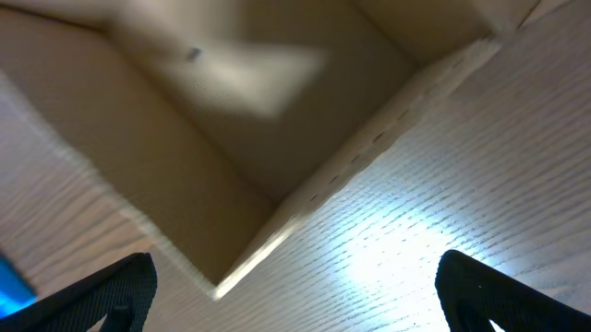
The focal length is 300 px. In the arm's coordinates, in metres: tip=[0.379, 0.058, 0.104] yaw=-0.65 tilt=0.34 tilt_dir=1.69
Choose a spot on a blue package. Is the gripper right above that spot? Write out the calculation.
Blue package: pixel (17, 295)
Going straight down, the gripper lands at: (334, 185)
Gap right in the picture ≈ -0.301 m
Gap up in the picture ≈ -0.127 m
Picture right, in the arm's axes = (cos(yaw), sin(yaw)) = (cos(-0.65), sin(-0.65)) = (0.796, -0.605)
Picture up, in the arm's axes = (-sin(yaw), cos(yaw)) = (0.605, 0.796)
Move = gap right · picture right + gap up · picture up = -0.301 · (0.796, -0.605) + (-0.127) · (0.605, 0.796) = (-0.316, 0.081) m
Goal = tip + move = (0.379, 0.058) + (-0.316, 0.081) = (0.063, 0.139) m
Length of the move = √((-0.316)² + 0.081²) = 0.326 m
Lined up (within 0.02 m)? 0.326 ≥ 0.02, so no
